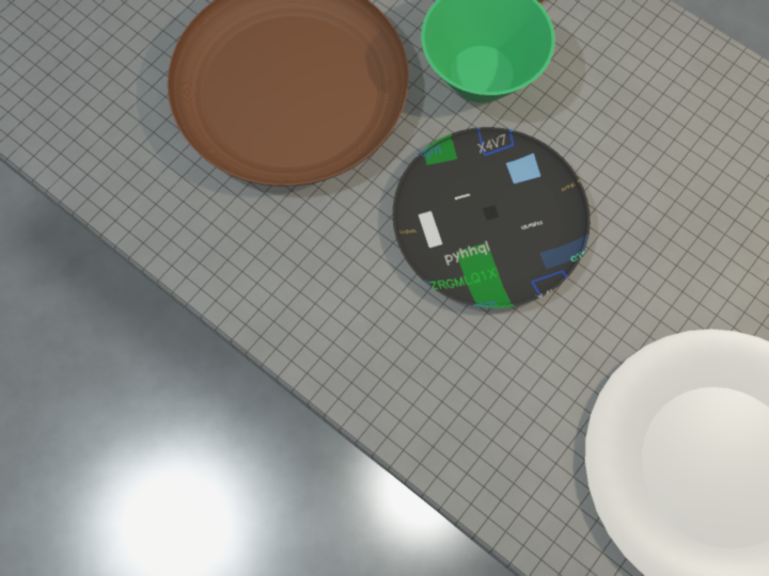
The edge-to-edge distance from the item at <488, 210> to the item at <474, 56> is 3 cm.
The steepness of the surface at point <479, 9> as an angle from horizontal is 65°.
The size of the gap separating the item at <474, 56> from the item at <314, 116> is 3 cm.
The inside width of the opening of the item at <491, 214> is 20 cm.
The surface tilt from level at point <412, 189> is 26°.
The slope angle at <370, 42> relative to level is 27°.
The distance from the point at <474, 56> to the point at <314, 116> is 19 cm.
